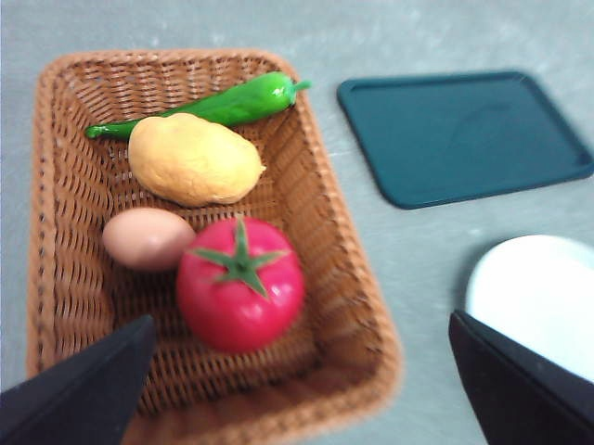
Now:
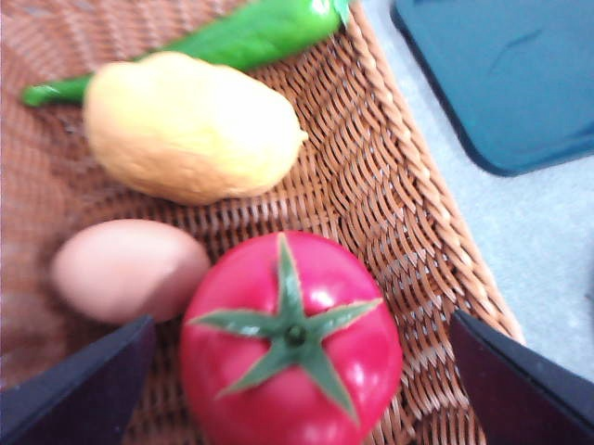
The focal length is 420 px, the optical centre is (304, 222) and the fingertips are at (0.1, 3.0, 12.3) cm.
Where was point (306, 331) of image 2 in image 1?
[248, 264]
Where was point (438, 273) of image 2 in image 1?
[336, 253]
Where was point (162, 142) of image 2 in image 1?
[175, 163]
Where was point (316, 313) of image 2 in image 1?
[254, 257]
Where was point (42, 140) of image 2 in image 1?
[95, 160]
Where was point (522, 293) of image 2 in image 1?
[405, 283]
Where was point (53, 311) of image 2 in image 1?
[97, 262]
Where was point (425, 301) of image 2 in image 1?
[329, 272]
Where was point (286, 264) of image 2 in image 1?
[240, 230]
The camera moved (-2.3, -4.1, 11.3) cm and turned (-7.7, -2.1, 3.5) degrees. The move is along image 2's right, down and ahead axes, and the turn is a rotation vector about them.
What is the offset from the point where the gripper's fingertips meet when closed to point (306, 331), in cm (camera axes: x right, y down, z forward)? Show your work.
In image 1: (248, 264)
Lens distortion: small
With the camera's turn undone = (248, 264) rotated by (7.7, 2.1, -3.5) degrees = (265, 210)
Parallax in y = 210 - 331 = -121 px
Pixels from centre = 210 - 222 = -12 px
Depth = (focal length × move down - pixels from centre × move ahead) / parallax = (420 × (-4.1) - (-12) × 11.3) / (-121) = (-1722 - (-135.6)) / (-121) = -1586.4 / (-121) = 13.1 cm
Right of the camera = (x - centre x) × depth / focal length = (306 - 304) × 13.1 / 420 = 0.1 cm
Down from the camera = (y - centre y) × depth / focal length = (331 - 222) × 13.1 / 420 = 3.4 cm
Offset = (right, down, depth) - fingertips = (0.1, 3.4, 13.1) - (0.1, 3.0, 12.3) = (0.0, 0.4, 0.8) cm
Is that point where the fingertips would close? maybe
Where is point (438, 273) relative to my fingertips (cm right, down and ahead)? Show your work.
In image 1: (336, 253)
Lens distortion: small
With the camera's turn undone = (336, 253) rotated by (7.7, 2.1, -3.5) degrees = (352, 194)
Parallax in x = 352 - 438 = -86 px
Pixels from centre = 352 - 304 = 48 px
Depth = (focal length × move right - pixels from centre × move ahead) / parallax = (420 × (-2.3) - 48 × 11.3) / (-86) = (-966 - 542.4) / (-86) = -1508.4 / (-86) = 17.5 cm
Right of the camera = (x - centre x) × depth / focal length = (438 - 304) × 17.5 / 420 = 5.6 cm
Down from the camera = (y - centre y) × depth / focal length = (273 - 222) × 17.5 / 420 = 2.1 cm
Offset = (right, down, depth) - fingertips = (5.6, 2.1, 17.5) - (0.1, 3.0, 12.3) = (5.5, -0.9, 5.2) cm
Is that point where the fingertips would close? no
